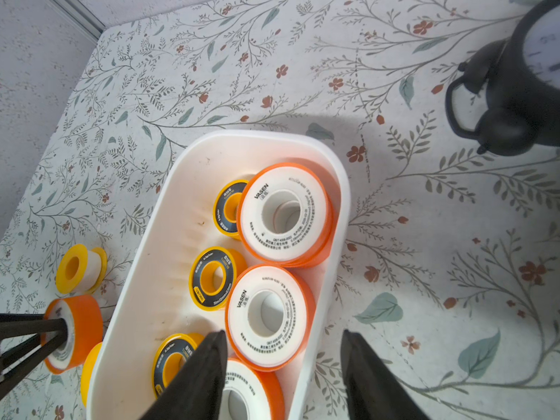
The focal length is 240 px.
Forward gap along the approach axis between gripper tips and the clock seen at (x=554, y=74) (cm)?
11.1 centimetres

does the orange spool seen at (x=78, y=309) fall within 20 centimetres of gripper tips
no

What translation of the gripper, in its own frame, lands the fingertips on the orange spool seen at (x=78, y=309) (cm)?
22.1 centimetres to the left / 11.8 centimetres down / 12.3 centimetres forward

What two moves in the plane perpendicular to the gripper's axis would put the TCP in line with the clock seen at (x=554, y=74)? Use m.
0.172 metres to the right / 0.092 metres up

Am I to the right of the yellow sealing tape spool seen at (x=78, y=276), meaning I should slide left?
yes

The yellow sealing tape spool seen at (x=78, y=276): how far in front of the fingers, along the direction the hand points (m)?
0.165 metres

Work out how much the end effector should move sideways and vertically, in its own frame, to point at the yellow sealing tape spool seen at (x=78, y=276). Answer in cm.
25.2 centimetres to the left / 11.2 centimetres down

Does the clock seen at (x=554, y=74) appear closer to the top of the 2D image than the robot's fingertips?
yes

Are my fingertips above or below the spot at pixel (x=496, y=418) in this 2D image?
above

